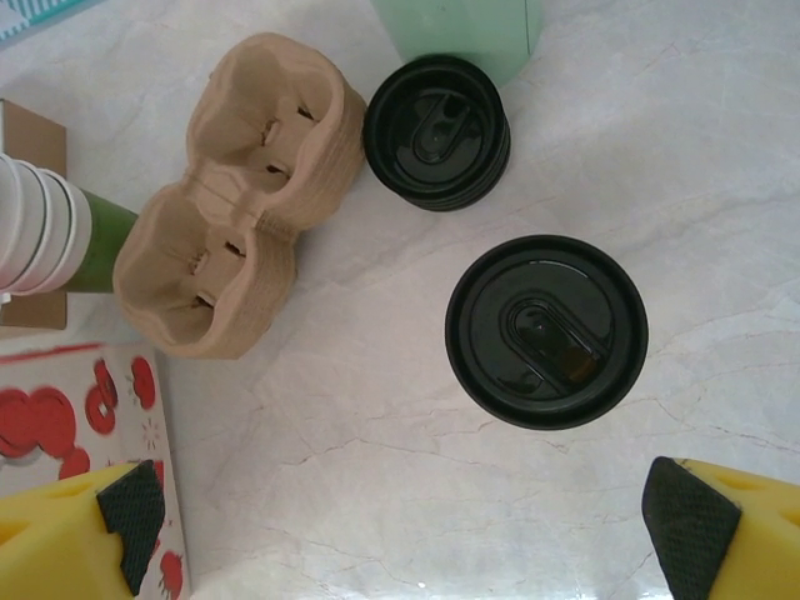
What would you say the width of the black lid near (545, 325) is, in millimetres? About 87 mm
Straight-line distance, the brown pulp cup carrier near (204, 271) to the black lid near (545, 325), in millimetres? About 254 mm
